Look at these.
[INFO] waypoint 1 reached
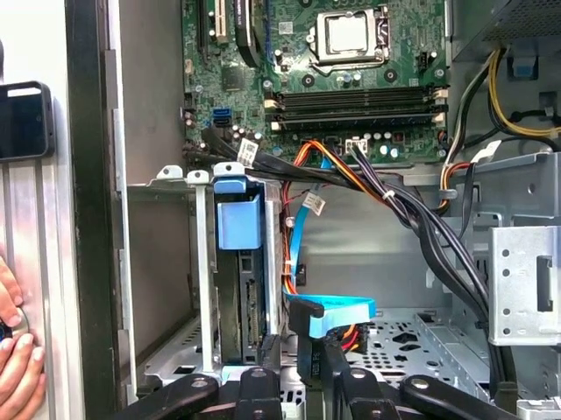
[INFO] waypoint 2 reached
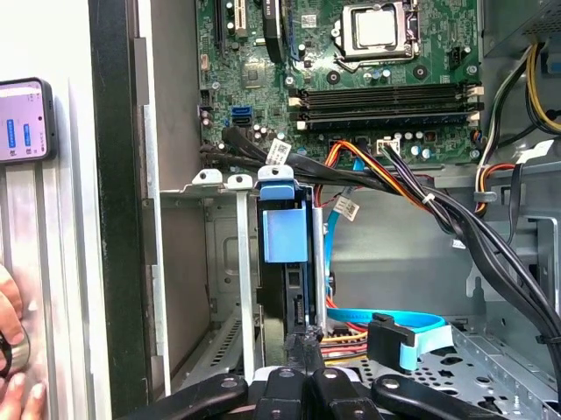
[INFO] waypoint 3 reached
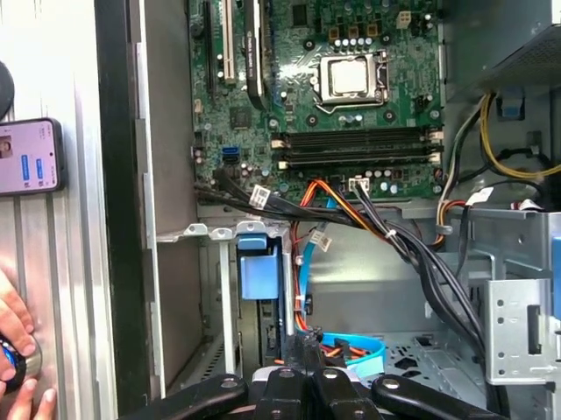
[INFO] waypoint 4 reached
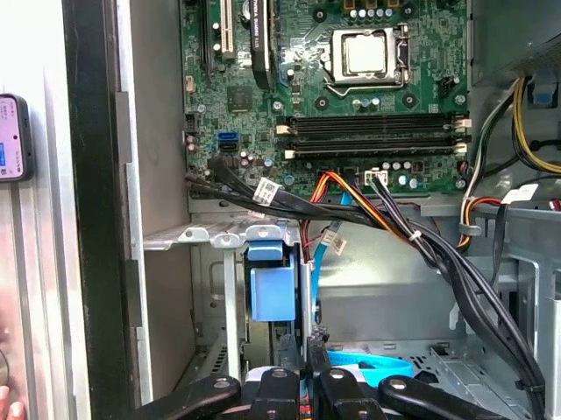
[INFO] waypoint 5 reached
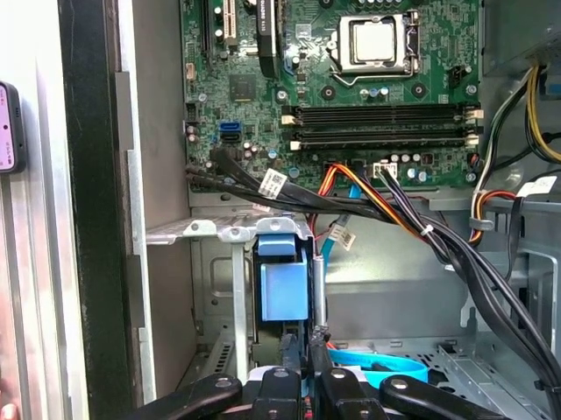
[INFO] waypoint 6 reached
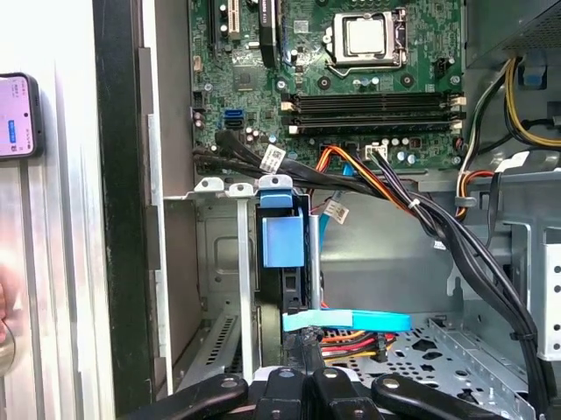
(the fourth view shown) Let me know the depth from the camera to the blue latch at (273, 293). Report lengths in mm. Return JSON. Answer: {"estimate_mm": 170}
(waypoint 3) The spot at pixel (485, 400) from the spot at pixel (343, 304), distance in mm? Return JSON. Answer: {"estimate_mm": 150}
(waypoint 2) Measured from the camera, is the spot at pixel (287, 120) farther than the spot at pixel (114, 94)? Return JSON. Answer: {"estimate": true}
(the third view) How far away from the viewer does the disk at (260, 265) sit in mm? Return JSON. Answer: {"estimate_mm": 212}
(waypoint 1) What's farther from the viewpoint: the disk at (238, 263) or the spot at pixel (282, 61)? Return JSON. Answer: {"estimate": "spot at pixel (282, 61)"}
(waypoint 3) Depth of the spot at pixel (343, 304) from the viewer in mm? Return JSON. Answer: {"estimate_mm": 367}
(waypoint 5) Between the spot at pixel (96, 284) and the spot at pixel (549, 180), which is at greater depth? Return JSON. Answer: {"estimate": "spot at pixel (549, 180)"}
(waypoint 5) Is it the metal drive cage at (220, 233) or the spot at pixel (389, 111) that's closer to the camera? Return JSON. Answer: {"estimate": "metal drive cage at (220, 233)"}
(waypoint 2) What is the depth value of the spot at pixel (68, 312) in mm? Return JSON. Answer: {"estimate_mm": 350}
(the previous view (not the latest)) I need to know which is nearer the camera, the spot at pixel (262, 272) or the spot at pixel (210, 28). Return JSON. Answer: {"estimate": "spot at pixel (262, 272)"}
